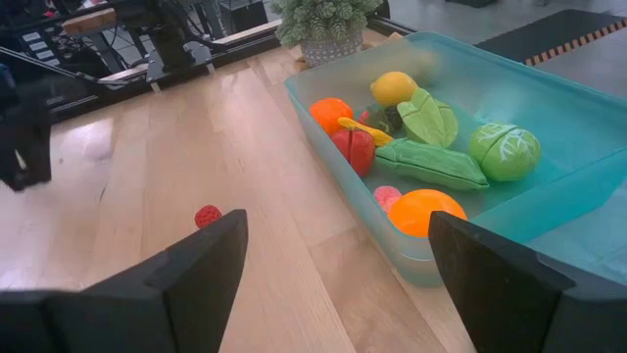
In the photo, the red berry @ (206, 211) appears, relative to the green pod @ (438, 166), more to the left.
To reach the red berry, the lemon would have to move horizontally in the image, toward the left.
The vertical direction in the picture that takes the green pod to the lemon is up.
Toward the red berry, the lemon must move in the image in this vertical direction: down.
